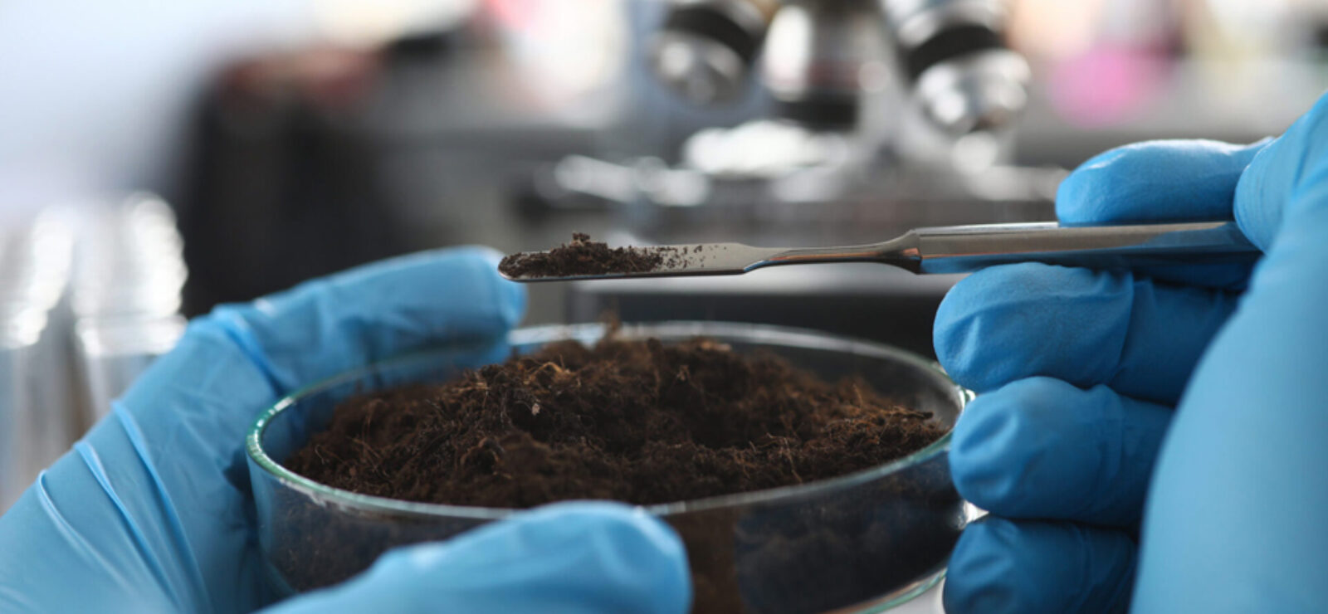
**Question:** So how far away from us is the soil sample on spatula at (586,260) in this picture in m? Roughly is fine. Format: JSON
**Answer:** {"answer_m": 0.14}

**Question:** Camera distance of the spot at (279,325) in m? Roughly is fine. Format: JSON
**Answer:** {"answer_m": 0.19}

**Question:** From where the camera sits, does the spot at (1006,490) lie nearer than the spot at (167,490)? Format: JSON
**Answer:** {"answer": true}

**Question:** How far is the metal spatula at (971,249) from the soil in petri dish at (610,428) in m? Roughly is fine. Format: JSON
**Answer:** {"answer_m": 0.05}

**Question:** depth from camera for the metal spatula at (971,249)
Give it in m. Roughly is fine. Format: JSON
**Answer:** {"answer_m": 0.14}

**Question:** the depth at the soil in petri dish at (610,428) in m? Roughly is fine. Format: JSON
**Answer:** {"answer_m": 0.13}

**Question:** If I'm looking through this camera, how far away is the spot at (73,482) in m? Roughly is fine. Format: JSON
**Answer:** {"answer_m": 0.15}

